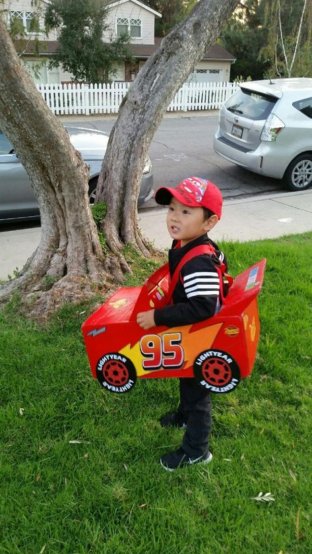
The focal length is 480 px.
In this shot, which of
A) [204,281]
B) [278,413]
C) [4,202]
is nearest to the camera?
[204,281]

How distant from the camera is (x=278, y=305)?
3.97 m

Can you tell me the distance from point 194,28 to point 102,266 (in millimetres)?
2183

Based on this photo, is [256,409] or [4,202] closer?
[256,409]

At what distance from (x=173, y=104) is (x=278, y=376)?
1890cm

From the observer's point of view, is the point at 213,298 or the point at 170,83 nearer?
the point at 213,298

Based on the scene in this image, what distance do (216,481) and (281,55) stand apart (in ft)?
93.7

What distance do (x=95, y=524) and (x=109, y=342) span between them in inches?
32.2

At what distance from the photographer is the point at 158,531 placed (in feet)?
6.93

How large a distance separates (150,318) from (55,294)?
1.74 metres

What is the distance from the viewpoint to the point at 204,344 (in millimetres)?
2207

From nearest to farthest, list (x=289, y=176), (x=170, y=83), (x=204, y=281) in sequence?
(x=204, y=281) < (x=170, y=83) < (x=289, y=176)

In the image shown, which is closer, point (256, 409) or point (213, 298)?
point (213, 298)

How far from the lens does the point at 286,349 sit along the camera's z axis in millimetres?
3393

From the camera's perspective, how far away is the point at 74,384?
119 inches

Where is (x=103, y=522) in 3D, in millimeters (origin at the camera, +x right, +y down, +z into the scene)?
(-239, 1110, 2172)

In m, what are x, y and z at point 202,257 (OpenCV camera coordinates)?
(0.20, -0.08, 2.05)

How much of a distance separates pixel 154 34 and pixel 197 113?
14344 millimetres

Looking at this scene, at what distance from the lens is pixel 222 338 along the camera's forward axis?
7.15ft

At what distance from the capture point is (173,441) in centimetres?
264

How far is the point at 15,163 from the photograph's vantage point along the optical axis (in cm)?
634

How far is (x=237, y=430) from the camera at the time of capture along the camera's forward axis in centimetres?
272

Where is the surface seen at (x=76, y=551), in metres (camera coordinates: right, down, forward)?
(-0.34, 1.17, 2.04)
